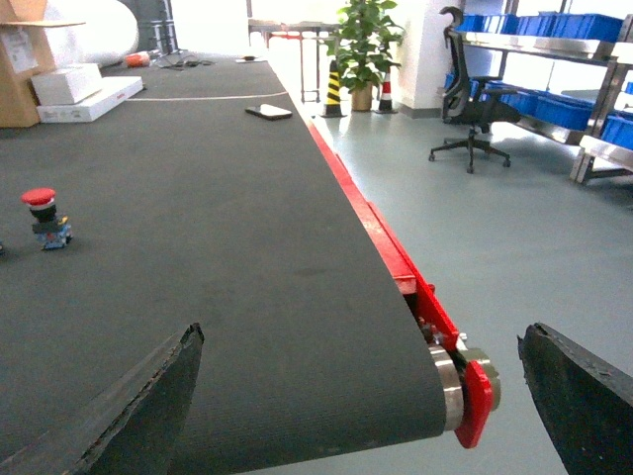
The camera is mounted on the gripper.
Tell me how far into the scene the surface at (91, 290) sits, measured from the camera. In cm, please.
46.9 centimeters.

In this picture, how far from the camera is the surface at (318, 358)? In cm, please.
38.6 centimeters.

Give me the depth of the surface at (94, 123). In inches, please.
44.8 inches.

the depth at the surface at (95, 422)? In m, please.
0.067 meters.

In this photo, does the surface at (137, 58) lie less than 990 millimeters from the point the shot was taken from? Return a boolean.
False

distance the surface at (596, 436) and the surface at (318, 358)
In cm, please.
32.4 centimeters.

